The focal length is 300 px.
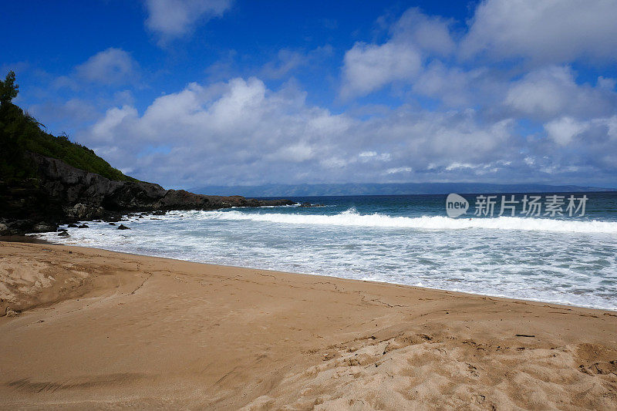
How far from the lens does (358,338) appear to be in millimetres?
4168

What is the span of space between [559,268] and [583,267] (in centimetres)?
73

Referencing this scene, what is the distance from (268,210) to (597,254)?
4280cm

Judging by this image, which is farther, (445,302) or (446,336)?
(445,302)

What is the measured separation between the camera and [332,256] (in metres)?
11.7

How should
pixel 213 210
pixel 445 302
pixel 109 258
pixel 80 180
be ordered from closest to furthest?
pixel 445 302 < pixel 109 258 < pixel 80 180 < pixel 213 210

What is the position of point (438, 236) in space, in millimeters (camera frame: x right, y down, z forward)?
(7217, 1713, 16828)

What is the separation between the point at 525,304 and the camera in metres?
5.81

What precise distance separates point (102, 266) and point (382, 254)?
9436mm

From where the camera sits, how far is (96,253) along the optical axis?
11.9 metres

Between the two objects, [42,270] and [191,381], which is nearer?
[191,381]

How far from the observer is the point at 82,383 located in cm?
331

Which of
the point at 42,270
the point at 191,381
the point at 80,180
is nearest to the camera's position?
the point at 191,381

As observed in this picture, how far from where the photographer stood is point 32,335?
448cm

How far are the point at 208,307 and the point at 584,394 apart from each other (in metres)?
5.39

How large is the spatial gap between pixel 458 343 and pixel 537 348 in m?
0.77

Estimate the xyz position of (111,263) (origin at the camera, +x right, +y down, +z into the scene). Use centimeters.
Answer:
(-618, 182, 951)

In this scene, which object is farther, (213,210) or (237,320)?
(213,210)

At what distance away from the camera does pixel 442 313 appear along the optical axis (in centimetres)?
517

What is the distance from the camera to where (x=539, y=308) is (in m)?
5.51

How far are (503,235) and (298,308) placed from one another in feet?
50.5

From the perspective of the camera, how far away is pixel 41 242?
14938 millimetres

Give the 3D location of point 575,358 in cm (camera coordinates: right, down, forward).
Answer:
(264, 152, 299)
